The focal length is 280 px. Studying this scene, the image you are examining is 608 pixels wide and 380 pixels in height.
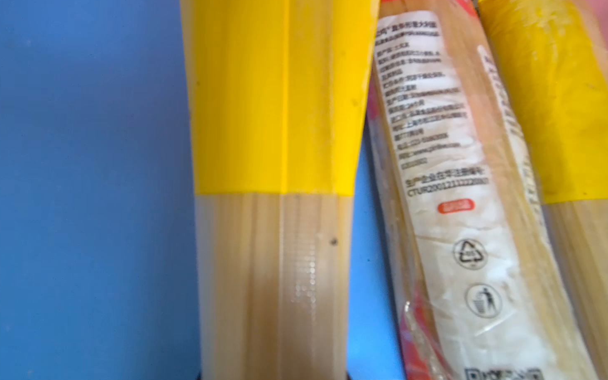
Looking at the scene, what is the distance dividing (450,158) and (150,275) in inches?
5.30

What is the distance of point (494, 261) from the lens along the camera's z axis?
116mm

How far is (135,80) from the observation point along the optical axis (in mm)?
123

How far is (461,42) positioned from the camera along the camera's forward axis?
149 millimetres

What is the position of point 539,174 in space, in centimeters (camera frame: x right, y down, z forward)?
(13.9, -0.9, 18.3)

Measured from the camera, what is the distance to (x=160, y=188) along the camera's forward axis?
0.382 feet

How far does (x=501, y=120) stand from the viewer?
14.2 centimetres

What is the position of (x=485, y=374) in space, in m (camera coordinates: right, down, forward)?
(0.062, 0.060, 0.107)

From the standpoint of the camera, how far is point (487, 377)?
107 millimetres

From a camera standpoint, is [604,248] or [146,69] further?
[604,248]

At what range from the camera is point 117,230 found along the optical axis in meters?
0.11

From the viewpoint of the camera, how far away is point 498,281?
114mm

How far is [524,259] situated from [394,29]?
0.374ft

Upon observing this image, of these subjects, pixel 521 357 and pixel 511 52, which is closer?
pixel 521 357

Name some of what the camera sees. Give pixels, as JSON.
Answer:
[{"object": "yellow-topped pasta packet", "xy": [270, 113]}]

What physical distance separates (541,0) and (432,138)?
151 mm

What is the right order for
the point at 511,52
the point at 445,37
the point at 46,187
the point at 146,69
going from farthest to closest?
the point at 511,52
the point at 445,37
the point at 146,69
the point at 46,187

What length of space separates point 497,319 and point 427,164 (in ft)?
0.19
